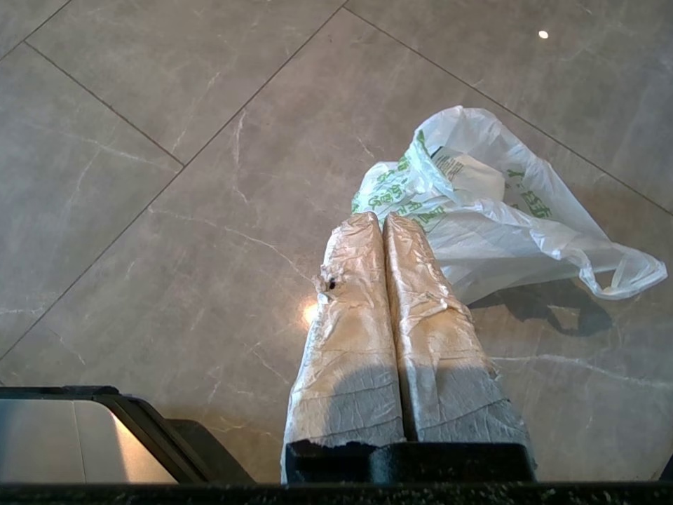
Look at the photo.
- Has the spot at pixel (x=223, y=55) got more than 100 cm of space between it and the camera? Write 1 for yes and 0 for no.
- 0
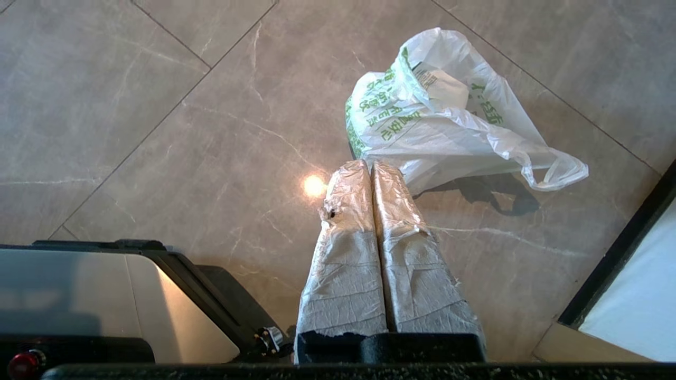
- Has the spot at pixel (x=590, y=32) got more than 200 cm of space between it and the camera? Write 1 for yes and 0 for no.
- 0
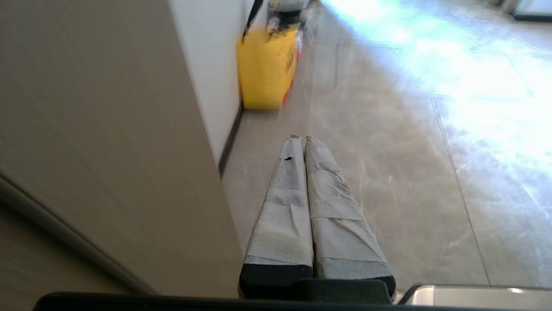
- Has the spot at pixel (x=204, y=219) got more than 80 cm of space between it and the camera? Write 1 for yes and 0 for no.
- 0
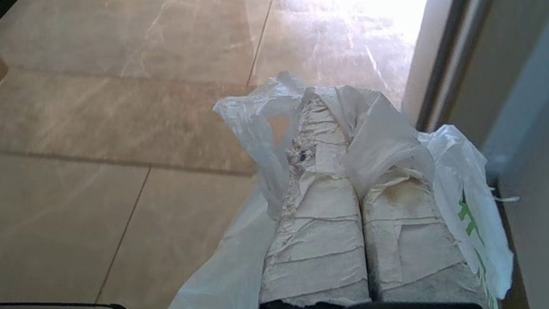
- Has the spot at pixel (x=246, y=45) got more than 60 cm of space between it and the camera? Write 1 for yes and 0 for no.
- 1
